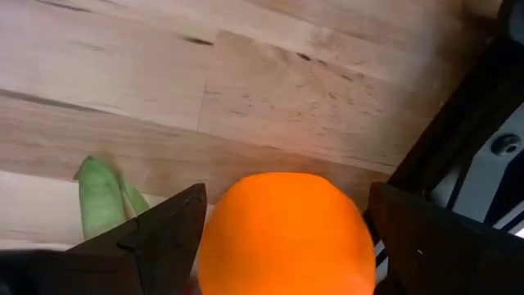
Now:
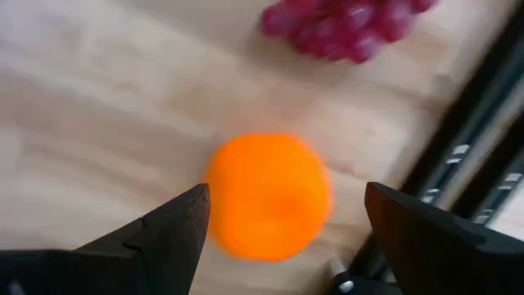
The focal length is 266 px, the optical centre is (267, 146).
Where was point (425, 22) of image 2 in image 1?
out of view
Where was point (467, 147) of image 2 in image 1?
out of view
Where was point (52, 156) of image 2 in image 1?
out of view
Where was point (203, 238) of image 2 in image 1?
on the gripper
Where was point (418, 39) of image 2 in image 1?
out of view
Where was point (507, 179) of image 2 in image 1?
out of view
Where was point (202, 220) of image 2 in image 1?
on the gripper
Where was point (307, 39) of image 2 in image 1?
out of view
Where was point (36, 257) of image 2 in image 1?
on the gripper
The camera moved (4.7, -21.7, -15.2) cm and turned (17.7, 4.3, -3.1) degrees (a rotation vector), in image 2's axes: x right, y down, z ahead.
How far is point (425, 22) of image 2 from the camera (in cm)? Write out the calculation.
Same point in image 1: out of view, so can't triangulate
Depth by eye ≈ 17.2 cm
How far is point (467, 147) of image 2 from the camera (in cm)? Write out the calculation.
Same point in image 1: out of view, so can't triangulate
Depth by eye ≈ 18.8 cm
